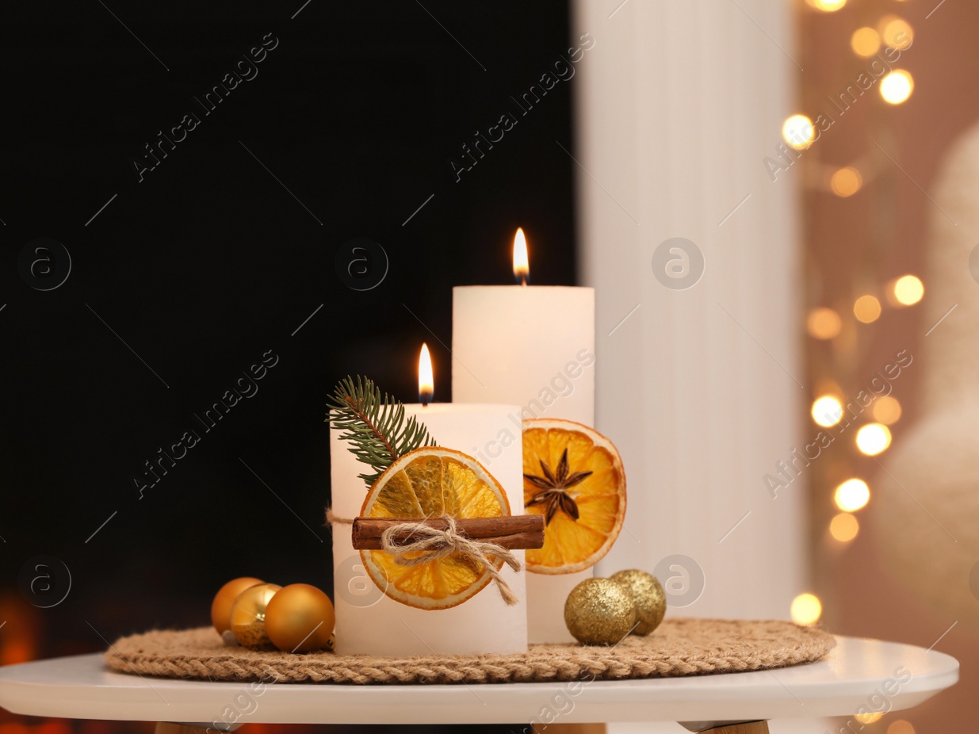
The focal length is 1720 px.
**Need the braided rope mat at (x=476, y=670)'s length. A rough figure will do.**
32 cm

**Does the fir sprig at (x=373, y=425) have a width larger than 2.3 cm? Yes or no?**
yes

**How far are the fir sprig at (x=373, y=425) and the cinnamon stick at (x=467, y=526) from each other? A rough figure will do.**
7 cm

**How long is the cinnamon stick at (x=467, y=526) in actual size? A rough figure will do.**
9 cm

